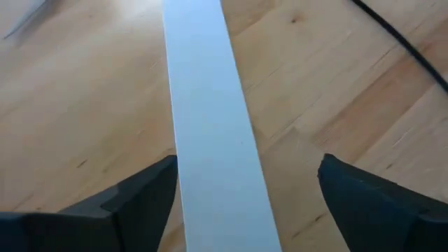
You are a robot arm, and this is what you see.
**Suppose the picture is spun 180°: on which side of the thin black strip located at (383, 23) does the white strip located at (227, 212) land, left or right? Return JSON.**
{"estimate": "right"}

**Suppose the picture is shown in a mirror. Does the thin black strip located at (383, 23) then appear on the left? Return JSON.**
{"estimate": "yes"}

